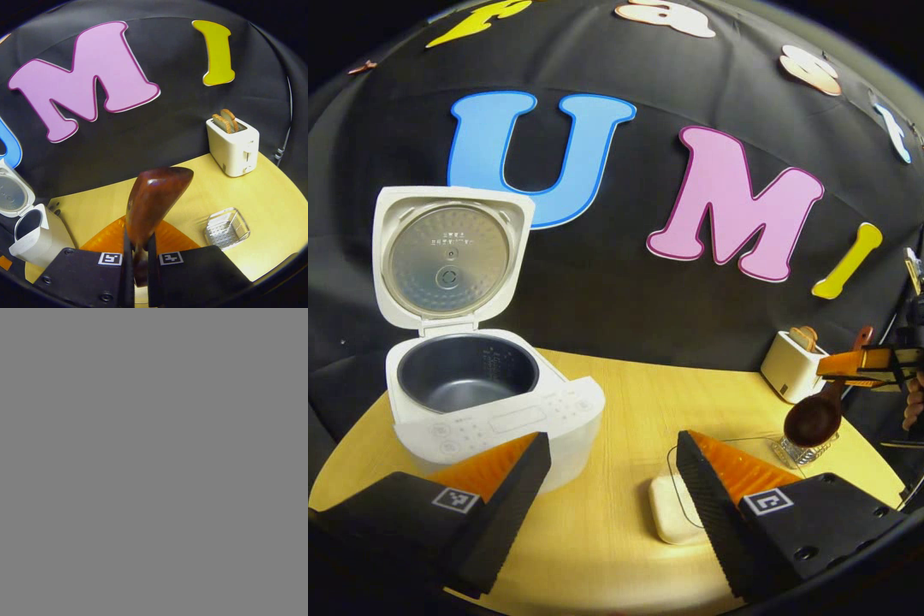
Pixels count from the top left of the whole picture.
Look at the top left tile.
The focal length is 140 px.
[INFO] depth to the spoon at (x=155, y=201): 7 cm
[INFO] less depth (the surface at (x=210, y=126) vs the cooker at (x=35, y=230)): the cooker at (x=35, y=230)
[INFO] the holder at (x=225, y=228) camera depth: 26 cm
[INFO] which farther the toaster at (x=233, y=145) or the surface at (x=127, y=199): the surface at (x=127, y=199)
[INFO] distance camera to the surface at (x=58, y=101): 27 cm
